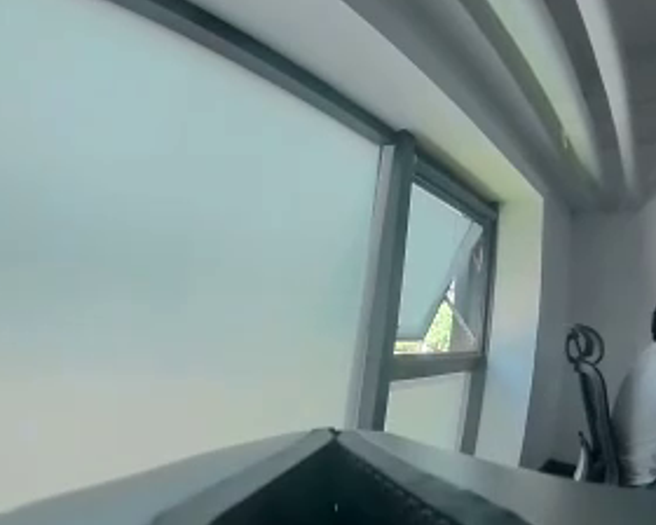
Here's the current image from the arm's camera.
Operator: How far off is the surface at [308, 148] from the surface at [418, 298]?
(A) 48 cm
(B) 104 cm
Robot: B
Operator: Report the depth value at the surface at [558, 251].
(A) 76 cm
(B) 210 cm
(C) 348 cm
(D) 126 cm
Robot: B
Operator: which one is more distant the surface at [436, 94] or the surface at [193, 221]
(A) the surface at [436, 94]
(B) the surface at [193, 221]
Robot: A
